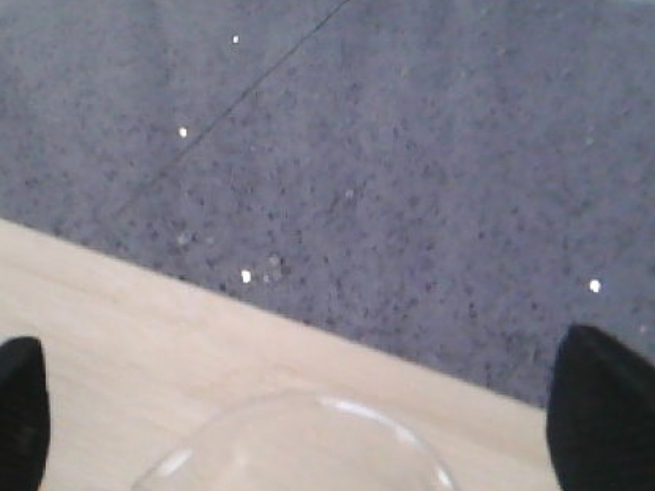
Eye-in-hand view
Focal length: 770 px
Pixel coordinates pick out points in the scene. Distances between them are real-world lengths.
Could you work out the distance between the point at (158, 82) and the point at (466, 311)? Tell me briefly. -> Roughly 21.1 cm.
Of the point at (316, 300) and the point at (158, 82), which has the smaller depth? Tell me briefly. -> Pretty sure it's the point at (316, 300).
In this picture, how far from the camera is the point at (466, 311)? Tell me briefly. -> Roughly 26.0 cm.
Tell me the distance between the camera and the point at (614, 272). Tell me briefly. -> Estimated at 27.4 cm.
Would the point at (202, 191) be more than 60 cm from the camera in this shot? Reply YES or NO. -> NO.
